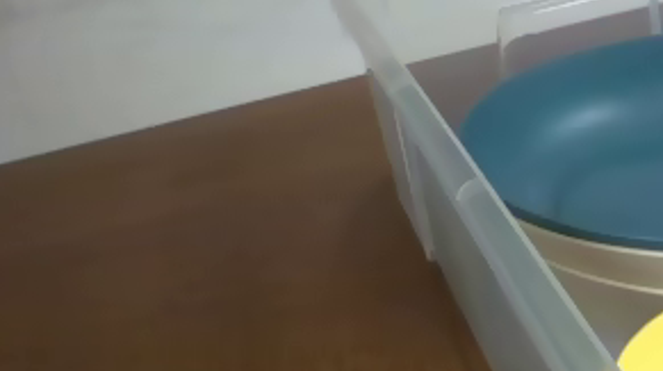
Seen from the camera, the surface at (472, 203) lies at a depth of 204 millimeters.
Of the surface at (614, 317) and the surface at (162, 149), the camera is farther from the surface at (162, 149).
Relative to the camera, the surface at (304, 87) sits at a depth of 633 millimeters.
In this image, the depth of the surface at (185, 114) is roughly 627 millimeters.
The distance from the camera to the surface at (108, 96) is 608 millimeters.
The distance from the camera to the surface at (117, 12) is 576 millimeters.
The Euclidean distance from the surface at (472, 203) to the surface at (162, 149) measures 422 millimeters.
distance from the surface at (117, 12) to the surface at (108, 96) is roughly 72 millimeters
